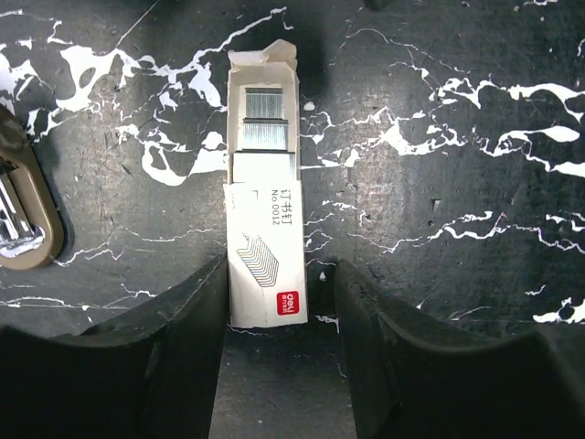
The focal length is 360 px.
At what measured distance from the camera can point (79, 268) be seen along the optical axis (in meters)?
0.150

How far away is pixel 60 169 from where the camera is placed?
15.0 cm

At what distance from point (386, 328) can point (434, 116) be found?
0.110m

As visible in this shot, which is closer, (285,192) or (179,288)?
(179,288)

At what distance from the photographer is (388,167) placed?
0.153 meters

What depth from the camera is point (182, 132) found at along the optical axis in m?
0.151

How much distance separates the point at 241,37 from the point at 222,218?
7.7cm

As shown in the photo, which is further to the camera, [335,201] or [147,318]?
[335,201]

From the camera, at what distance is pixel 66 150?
0.491ft

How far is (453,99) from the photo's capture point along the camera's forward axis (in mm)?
153

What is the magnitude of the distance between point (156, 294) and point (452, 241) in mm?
128

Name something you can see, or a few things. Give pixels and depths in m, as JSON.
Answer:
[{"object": "tan rounded stapler", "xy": [28, 215], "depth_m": 0.140}]

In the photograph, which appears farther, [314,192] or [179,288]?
[314,192]

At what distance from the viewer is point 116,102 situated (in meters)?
0.150

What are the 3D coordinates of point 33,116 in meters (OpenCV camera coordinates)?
(-0.106, -0.044, 0.149)

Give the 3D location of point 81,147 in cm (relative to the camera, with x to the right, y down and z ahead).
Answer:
(-8.6, -3.1, 15.0)

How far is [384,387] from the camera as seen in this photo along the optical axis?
0.239 ft

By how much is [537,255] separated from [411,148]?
7.2 centimetres
